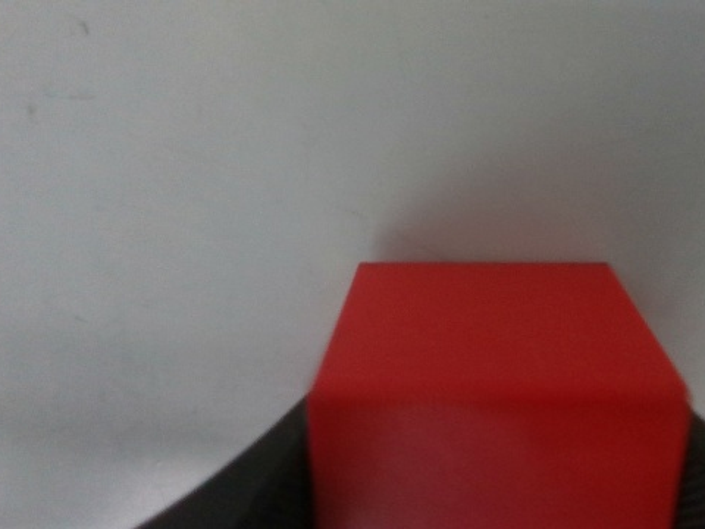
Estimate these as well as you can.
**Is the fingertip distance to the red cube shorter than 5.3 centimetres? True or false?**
True

